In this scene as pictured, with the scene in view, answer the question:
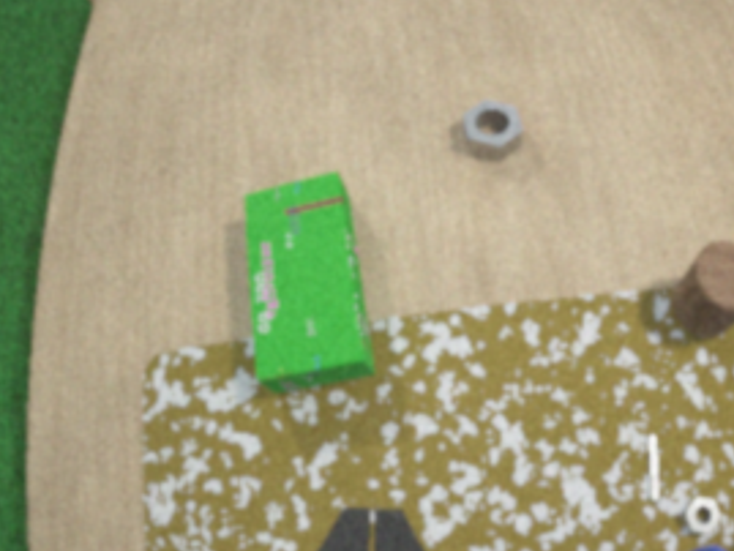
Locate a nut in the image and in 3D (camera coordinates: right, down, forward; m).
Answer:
[710,516], at (0.171, 0.110, 0.248)

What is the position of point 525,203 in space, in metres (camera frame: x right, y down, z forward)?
(0.090, -0.044, 0.343)

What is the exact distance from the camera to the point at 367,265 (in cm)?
34.6

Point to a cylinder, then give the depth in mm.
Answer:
(718,290), 256 mm

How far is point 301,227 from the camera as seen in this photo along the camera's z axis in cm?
32.7

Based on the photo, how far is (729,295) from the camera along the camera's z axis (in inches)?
9.98

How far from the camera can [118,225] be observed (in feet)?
1.308

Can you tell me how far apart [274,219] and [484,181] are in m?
0.123

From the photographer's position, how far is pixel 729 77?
0.357m

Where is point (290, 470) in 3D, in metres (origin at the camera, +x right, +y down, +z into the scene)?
(-0.041, 0.101, 0.305)

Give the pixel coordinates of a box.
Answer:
(306, 285)

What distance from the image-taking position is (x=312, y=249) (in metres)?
0.320

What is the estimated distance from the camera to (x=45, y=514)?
12.85 inches

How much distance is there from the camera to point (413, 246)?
0.345m
